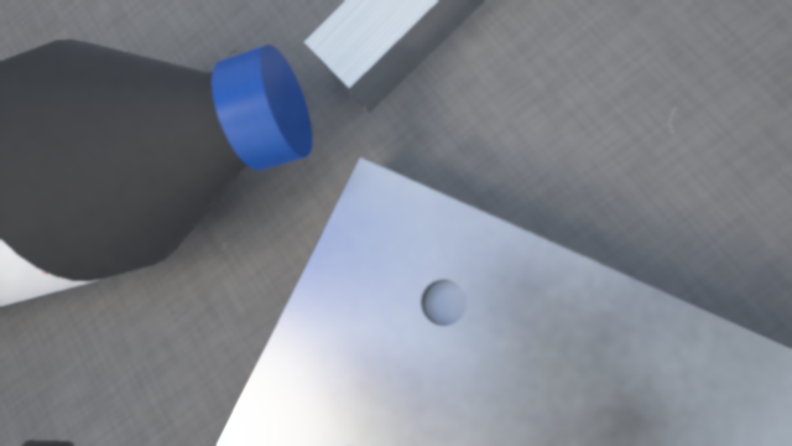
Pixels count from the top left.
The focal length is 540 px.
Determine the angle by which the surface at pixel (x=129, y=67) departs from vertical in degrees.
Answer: Approximately 44 deg.
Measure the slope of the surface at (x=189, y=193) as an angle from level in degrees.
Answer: Approximately 79 deg.
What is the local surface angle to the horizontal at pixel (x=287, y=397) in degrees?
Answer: Approximately 0 deg.
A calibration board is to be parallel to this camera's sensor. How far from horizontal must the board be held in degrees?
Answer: Approximately 17 deg.
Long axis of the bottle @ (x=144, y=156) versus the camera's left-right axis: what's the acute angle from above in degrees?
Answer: Approximately 12 deg.
